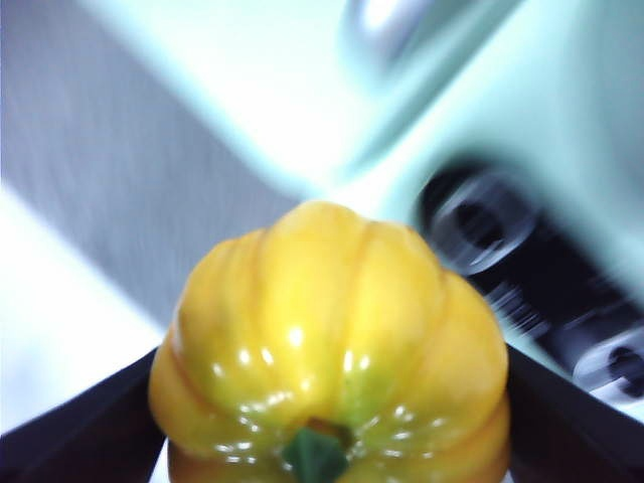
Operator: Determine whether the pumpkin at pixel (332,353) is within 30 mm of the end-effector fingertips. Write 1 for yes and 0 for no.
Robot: 0
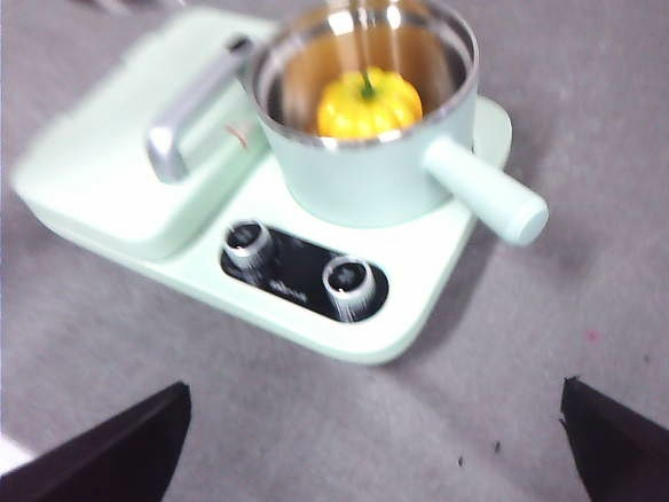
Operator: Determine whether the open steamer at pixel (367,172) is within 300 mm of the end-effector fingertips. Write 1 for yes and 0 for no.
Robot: 1
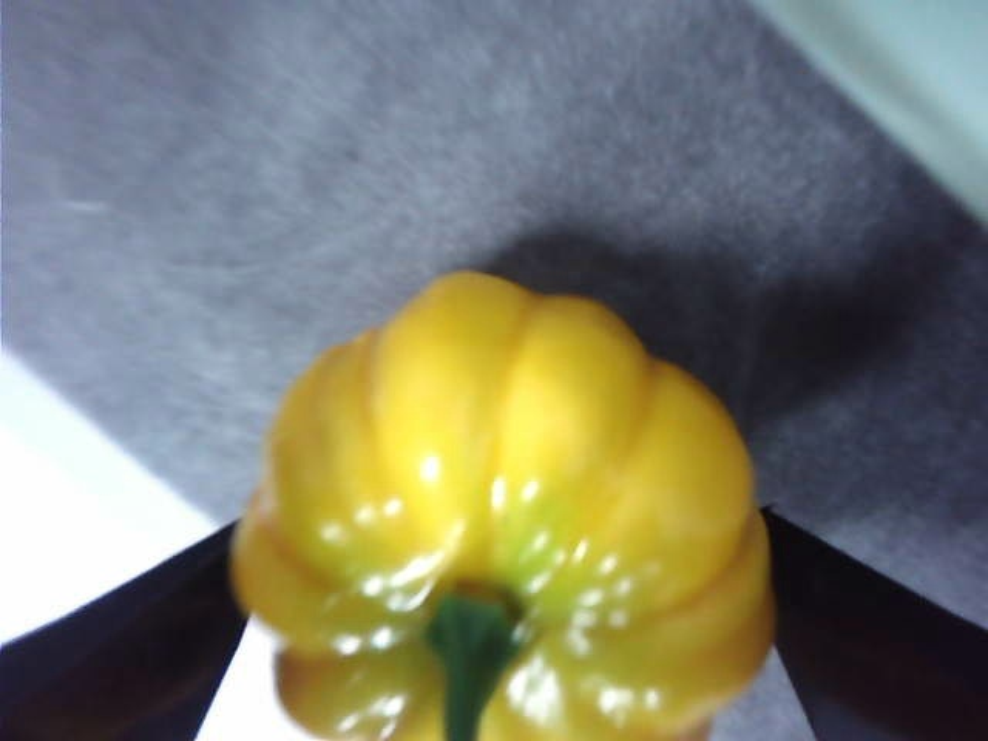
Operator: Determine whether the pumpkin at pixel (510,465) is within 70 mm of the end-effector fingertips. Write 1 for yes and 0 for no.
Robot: 1
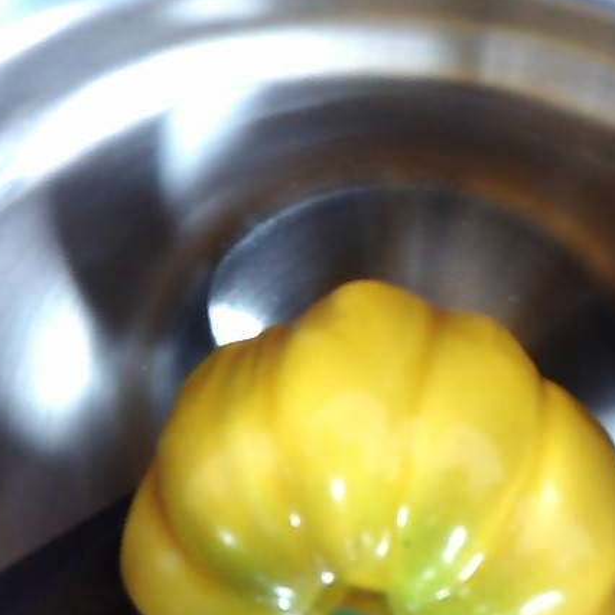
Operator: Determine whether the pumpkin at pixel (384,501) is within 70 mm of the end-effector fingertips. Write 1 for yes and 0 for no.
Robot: 1
